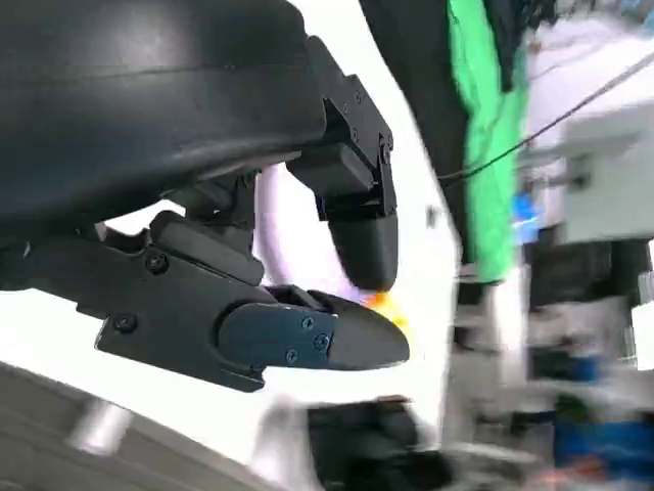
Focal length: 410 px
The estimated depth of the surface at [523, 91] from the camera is 1159 millimetres.
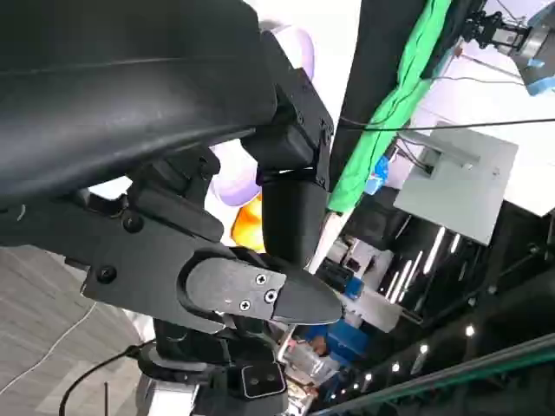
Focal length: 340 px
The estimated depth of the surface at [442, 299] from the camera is 3885 millimetres.
